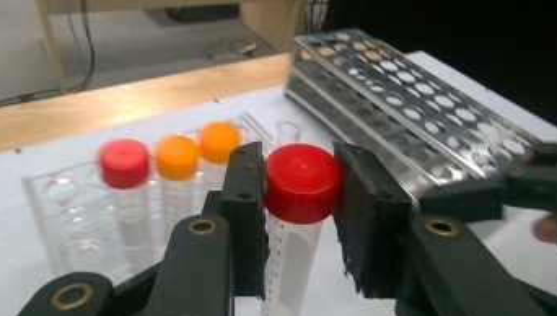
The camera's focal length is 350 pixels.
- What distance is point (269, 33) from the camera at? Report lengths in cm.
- 211.1 cm.
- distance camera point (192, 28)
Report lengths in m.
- 2.173 m.
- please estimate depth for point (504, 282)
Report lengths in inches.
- 2.3 in.
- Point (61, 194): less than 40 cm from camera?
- Yes.
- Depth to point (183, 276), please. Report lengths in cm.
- 5.7 cm.
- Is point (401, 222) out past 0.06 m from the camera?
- Yes.
